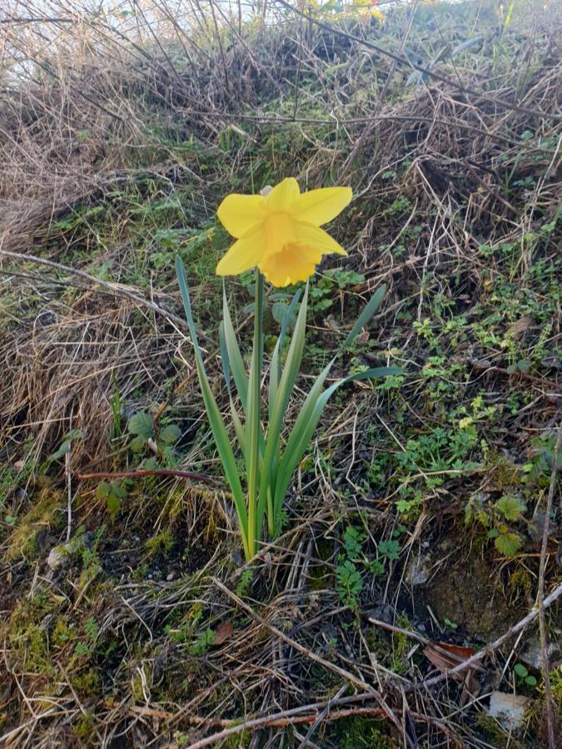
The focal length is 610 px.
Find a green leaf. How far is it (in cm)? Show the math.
Position in the image: (216, 415)
Opposite edges: (176, 258), (251, 558)
Span in the image = √((251 − 176)² + (558 − 258)²) = 309 px
Physical span ≈ 23.6 cm
Distance from the camera = focal length × physical span ÷ span in the image = 610 × 23.6 ÷ 309 = 46.6 cm
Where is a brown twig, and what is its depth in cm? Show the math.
Position in the image: (310, 652)
Opposite edges: (212, 581), (400, 726)
Span in the image = √((400 − 212)² + (726 − 581)²) = 237 px
Physical span ≈ 16.7 cm
Distance from the camera = focal length × physical span ÷ span in the image = 610 × 16.7 ÷ 237 = 43.0 cm
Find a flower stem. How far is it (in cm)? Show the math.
Position in the image: (253, 420)
Opposite edges: (251, 558), (258, 270)
Span in the image = √((258 − 251)² + (558 − 270)²) = 288 px
Physical span ≈ 21.3 cm
Distance from the camera = focal length × physical span ÷ span in the image = 610 × 21.3 ÷ 288 = 45.1 cm
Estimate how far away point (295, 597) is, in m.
0.466
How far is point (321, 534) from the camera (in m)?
0.511
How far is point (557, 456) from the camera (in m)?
0.462
